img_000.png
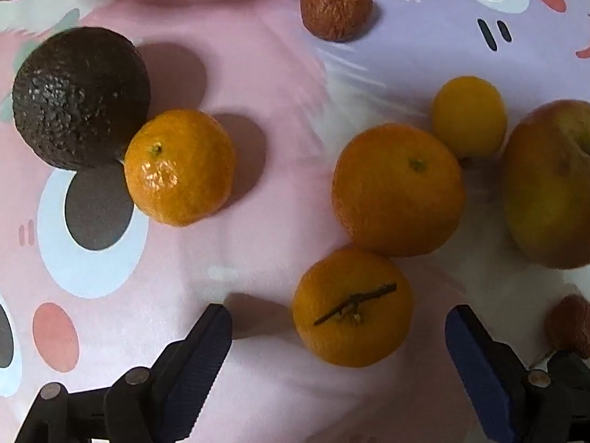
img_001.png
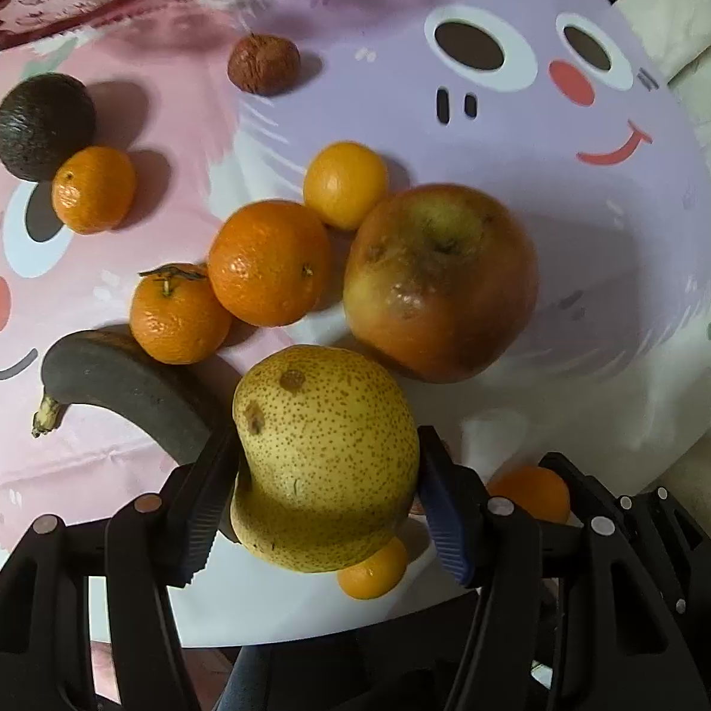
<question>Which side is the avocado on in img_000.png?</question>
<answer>Left.</answer>
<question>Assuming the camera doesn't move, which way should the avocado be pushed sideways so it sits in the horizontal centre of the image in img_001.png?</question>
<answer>Right.</answer>
